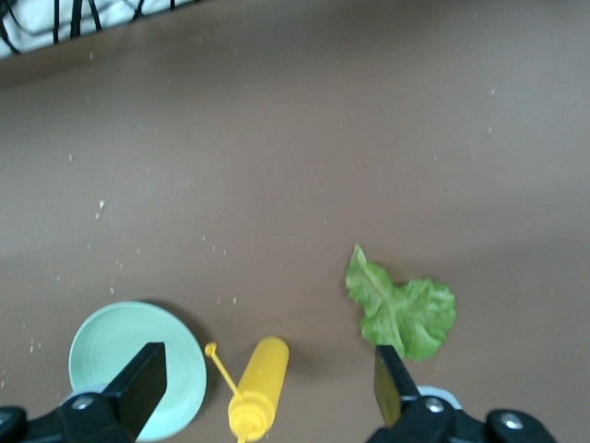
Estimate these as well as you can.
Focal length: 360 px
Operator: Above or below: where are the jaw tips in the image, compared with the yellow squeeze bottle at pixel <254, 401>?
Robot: Above.
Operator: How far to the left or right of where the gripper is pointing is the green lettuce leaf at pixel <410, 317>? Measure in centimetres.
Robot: right by 16.0
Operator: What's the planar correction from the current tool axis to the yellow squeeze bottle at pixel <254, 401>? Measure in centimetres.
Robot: left by 2.9 / down by 13.6
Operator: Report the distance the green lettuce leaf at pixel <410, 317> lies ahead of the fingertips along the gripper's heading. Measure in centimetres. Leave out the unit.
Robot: 28.5
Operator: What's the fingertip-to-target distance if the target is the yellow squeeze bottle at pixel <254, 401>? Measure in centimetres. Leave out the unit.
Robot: 22.1
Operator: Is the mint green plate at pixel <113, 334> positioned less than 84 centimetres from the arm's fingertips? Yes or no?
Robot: Yes.
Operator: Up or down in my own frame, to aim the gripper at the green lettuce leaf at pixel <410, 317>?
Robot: down
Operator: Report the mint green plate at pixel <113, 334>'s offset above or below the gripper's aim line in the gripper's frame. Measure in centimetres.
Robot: down by 13.6
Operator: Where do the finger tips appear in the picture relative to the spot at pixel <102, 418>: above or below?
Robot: Above.
